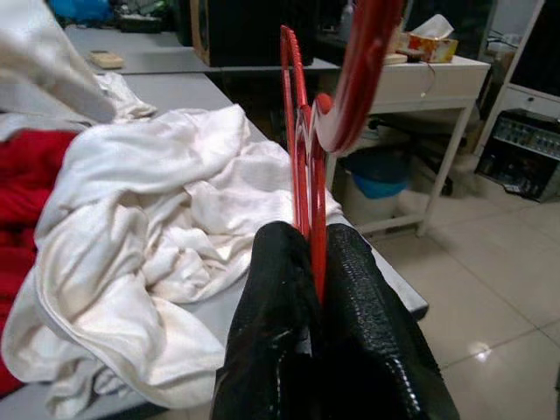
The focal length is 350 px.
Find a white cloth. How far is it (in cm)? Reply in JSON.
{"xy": [158, 205], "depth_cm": 26.1}
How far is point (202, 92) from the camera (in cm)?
68.6
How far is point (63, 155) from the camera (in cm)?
28.9
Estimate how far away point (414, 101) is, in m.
1.06
